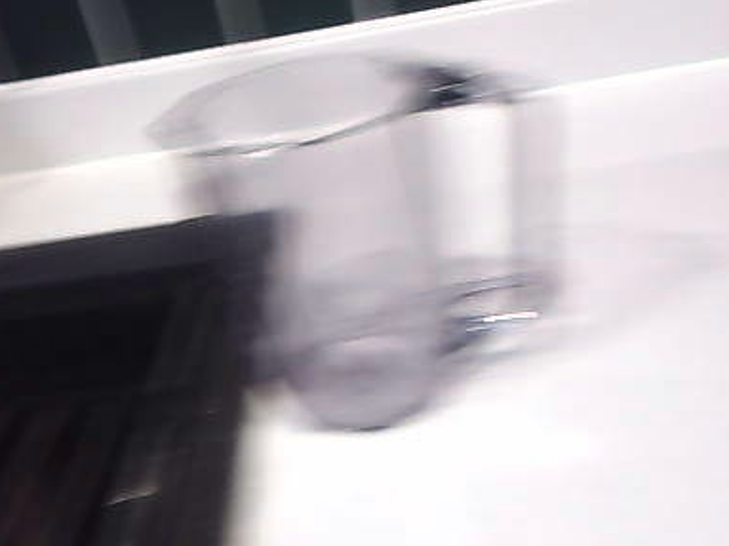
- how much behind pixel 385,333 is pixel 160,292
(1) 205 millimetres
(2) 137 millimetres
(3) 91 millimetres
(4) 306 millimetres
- 2
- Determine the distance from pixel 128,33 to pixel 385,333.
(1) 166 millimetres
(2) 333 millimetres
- 2
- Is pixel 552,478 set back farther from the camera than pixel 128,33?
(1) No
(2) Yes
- 1
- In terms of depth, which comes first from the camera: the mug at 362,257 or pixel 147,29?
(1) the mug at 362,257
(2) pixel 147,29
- 1
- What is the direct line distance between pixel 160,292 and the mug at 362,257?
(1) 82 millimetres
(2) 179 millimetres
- 2
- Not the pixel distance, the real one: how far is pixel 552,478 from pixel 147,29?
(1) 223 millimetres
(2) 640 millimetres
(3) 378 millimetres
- 3
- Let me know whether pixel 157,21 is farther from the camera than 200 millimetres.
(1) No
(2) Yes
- 2
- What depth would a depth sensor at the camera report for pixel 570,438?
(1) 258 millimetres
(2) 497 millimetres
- 1
